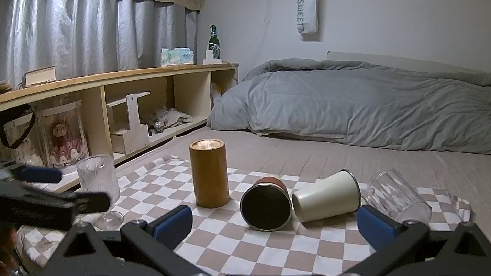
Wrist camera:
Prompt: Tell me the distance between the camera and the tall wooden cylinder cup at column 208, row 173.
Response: 46.1 cm

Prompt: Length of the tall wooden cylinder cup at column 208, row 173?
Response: 13.4 cm

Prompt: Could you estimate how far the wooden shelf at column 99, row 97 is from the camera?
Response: 66.0 cm

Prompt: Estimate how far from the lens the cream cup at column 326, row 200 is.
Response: 42.2 cm

